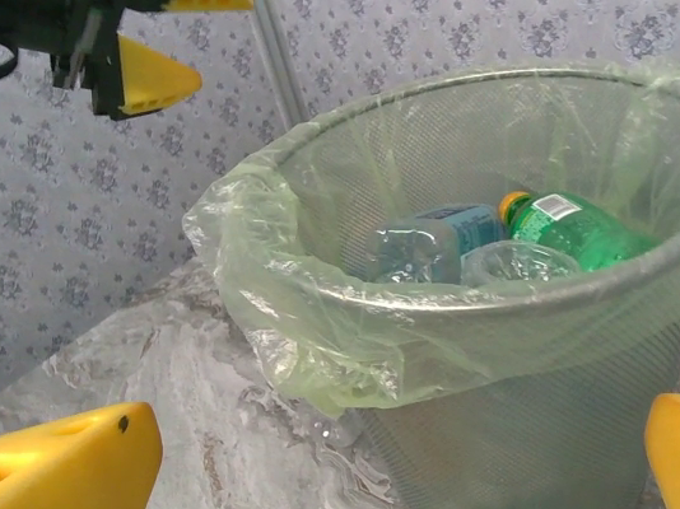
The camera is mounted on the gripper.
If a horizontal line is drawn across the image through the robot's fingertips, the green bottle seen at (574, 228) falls above it.
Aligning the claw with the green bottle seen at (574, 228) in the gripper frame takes 10 cm right and 4 cm down.
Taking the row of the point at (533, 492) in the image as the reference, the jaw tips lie above it.
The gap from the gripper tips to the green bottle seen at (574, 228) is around 22 cm.
